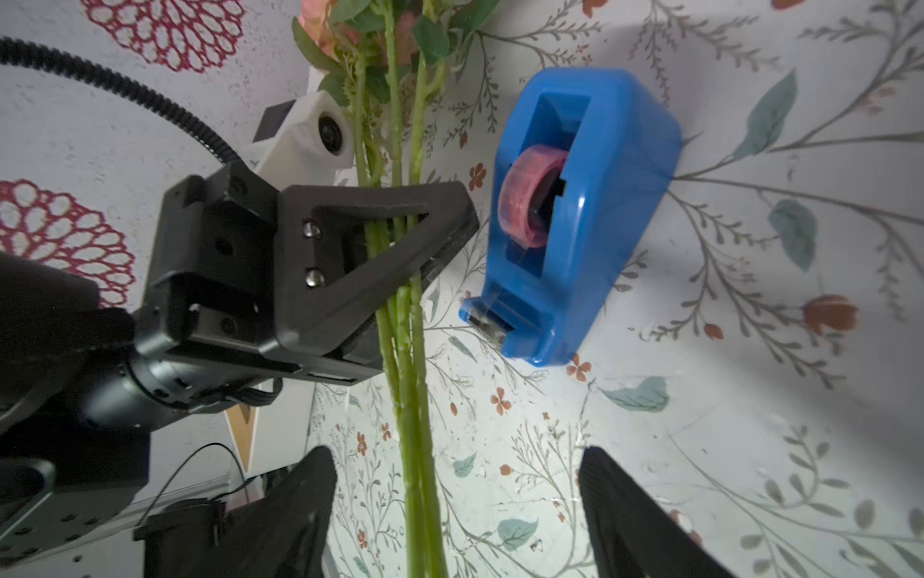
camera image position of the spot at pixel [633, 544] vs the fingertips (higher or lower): lower
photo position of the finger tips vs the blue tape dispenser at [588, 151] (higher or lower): lower
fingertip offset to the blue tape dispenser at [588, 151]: right by 2 inches; up by 3 inches; forward by 2 inches
